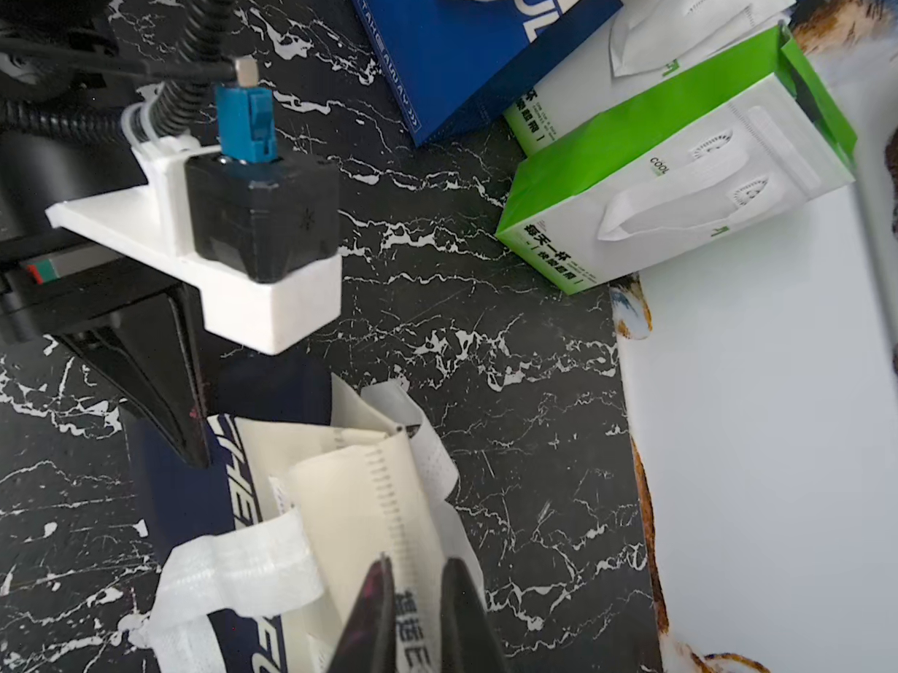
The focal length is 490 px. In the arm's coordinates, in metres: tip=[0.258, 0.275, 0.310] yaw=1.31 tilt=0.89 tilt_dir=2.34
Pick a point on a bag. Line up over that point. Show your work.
Bag: at (730, 143)
Going straight down, the gripper lands at: (407, 578)
Gap right in the image ≈ 0.290 m
Gap up in the image ≈ 0.221 m
Image right, in the arm's axes = (cos(yaw), sin(yaw)) = (cos(1.31), sin(1.31)) = (0.258, 0.966)
Image up, in the arm's axes = (-sin(yaw), cos(yaw)) = (-0.966, 0.258)
Move = gap right × image right + gap up × image up = 0.290 × (0.258, 0.966) + 0.221 × (-0.966, 0.258) = (-0.139, 0.337) m
New position = tip + move = (0.258, 0.275) + (-0.139, 0.337) = (0.119, 0.612) m
Length of the move = √((-0.139)² + 0.337²) = 0.365 m
Lined up already (within 0.02 m)? 0.365 ≥ 0.02, so no
